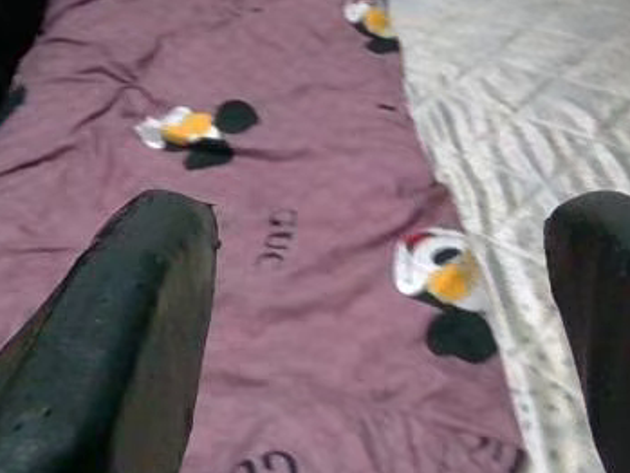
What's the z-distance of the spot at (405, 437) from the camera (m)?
approximately 0.472m
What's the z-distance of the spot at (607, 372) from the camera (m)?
approximately 0.089m
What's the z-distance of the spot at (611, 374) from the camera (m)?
approximately 0.088m
